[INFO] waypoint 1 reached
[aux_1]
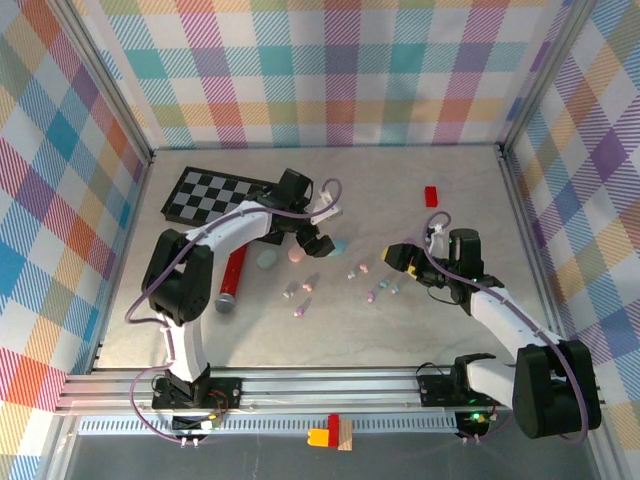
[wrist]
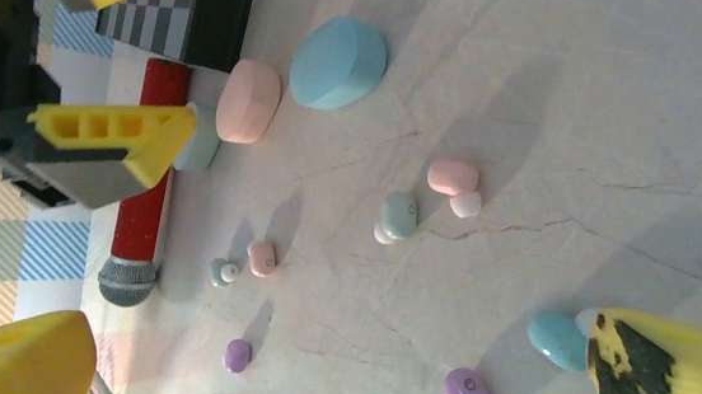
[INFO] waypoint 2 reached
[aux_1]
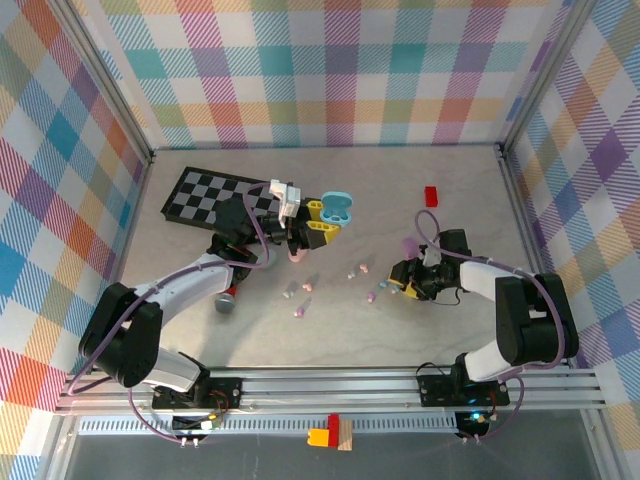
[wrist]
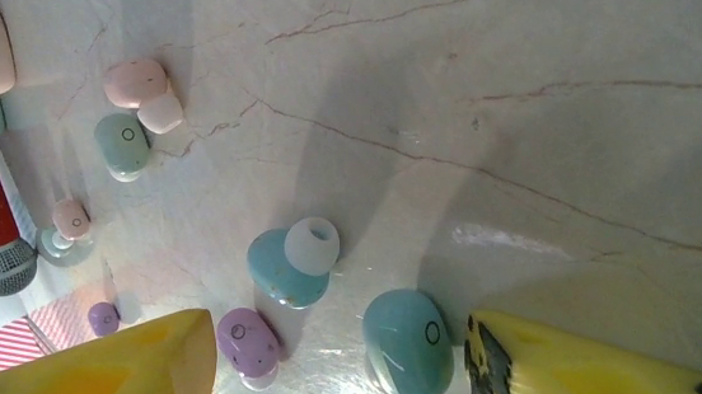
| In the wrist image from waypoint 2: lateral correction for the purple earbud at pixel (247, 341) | Left. |
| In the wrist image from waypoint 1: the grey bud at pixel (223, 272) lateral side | Left. |
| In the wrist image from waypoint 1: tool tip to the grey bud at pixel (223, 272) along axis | 20.7 cm. |
